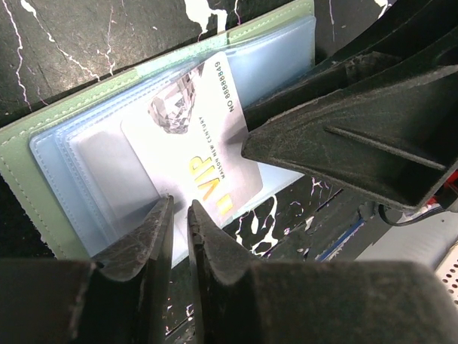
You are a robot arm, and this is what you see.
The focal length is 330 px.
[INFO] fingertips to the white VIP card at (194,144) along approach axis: 1.9 cm.
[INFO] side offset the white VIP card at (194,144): Right: 0.7 cm.
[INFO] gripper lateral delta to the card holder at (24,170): Left: 5.2 cm.
